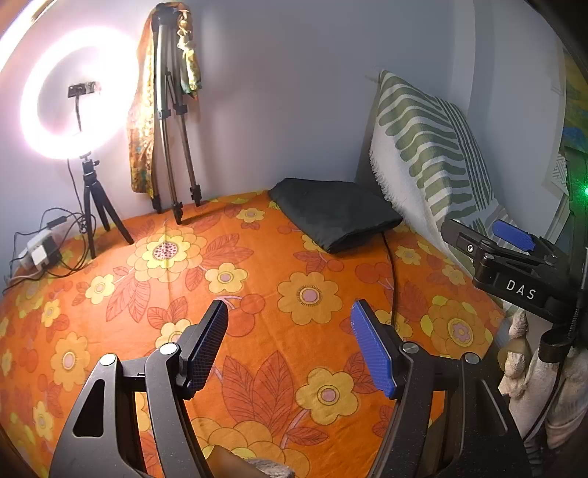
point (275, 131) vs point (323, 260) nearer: point (323, 260)
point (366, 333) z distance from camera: 9.3 cm
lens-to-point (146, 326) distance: 26.4 cm
